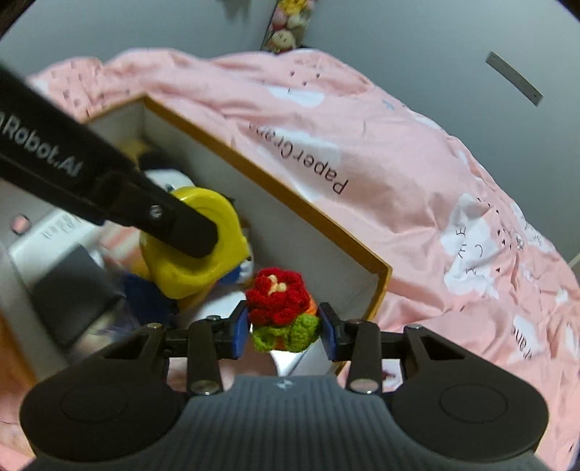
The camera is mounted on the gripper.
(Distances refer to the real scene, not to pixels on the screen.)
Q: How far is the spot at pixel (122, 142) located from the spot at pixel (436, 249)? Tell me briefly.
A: I'd say 42.3 cm.
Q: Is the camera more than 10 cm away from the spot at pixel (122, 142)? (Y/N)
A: Y
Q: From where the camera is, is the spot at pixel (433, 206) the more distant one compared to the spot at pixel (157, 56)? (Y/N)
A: N
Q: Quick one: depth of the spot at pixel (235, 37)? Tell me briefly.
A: It's roughly 140.4 cm from the lens.
